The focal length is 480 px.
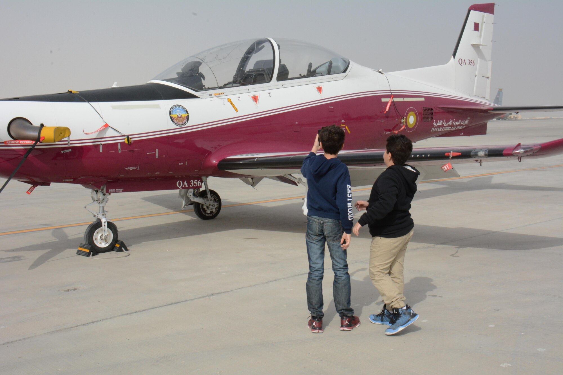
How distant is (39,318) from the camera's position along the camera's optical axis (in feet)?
13.8

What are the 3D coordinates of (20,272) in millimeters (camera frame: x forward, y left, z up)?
(5676, 3079, -1004)

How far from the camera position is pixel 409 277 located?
5.21m

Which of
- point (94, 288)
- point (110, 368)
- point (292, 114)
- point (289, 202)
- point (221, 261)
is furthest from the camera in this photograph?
point (289, 202)

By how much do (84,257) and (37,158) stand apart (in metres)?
1.41

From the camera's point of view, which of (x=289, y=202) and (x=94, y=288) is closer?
(x=94, y=288)

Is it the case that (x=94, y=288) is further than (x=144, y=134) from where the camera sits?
No

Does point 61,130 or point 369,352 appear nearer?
point 369,352

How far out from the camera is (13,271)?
5727mm

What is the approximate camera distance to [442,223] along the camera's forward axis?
8.30 m

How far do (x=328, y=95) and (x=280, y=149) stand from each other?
4.08ft

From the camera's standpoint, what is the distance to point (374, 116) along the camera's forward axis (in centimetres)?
874

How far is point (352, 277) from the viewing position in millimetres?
5277

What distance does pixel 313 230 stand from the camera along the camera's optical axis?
149 inches

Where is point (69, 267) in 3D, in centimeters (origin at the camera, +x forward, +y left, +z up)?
(584, 257, -98)

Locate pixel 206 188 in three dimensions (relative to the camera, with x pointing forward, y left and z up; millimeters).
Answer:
(9055, 1418, -21)

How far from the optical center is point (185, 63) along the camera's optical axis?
7.38 meters

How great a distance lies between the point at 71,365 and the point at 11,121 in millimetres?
3485

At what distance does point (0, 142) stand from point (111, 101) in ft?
4.57

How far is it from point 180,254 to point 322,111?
3.35m

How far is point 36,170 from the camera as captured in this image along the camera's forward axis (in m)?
5.94

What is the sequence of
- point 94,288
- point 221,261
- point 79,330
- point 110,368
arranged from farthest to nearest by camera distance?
point 221,261, point 94,288, point 79,330, point 110,368

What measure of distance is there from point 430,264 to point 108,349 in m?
3.76
